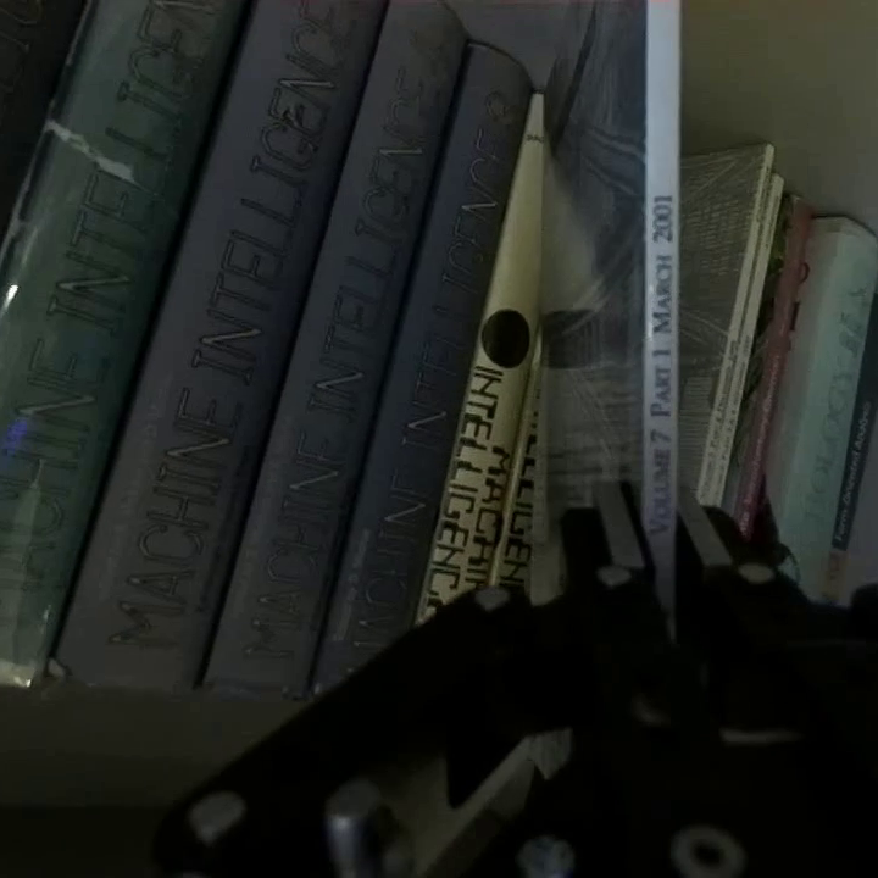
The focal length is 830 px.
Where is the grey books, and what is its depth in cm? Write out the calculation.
Location: (238, 366)
Edges: (159, 319), (287, 357)
Span in the image = √((287 - 159)² + (357 - 319)²) = 134 px
Real span ≈ 4.1 cm
Distance from the camera = focal length × real span / span in the image = 830 × 4.1 / 134 = 25.4 cm
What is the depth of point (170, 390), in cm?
24.4
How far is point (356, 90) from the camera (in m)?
0.28
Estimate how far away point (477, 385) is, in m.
0.33
